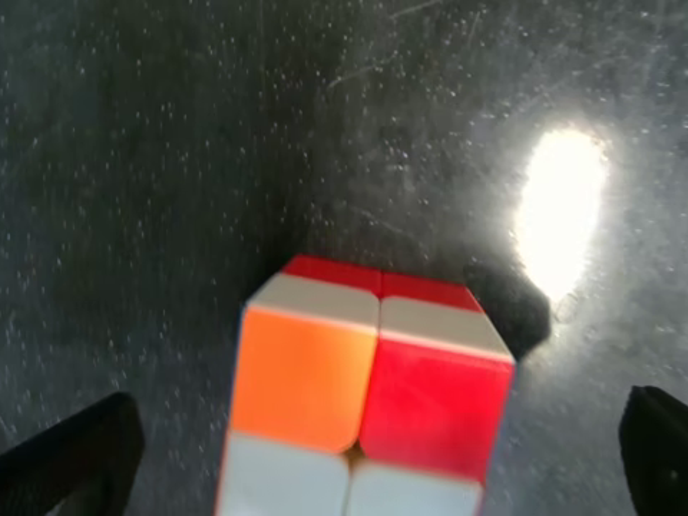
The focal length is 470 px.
**Can you see whether the spot at pixel x=181, y=171 or the colour puzzle cube seen at x=370, y=387 is farther from the camera?**
I think the spot at pixel x=181, y=171.

**What is the distance between the camera and the spot at pixel x=463, y=488, in centimetres?**
Maybe 8.7 cm.

**Can you see whether the spot at pixel x=579, y=43 or the spot at pixel x=317, y=404 is farther from the camera?**
Farther: the spot at pixel x=579, y=43

**How far from the camera would you say the spot at pixel x=632, y=132 is, in centimetres?**
12.2 cm or so.

**What distance separates the spot at pixel x=443, y=20 from the camera, in centimetres?**
Somewhere near 12.2 cm.

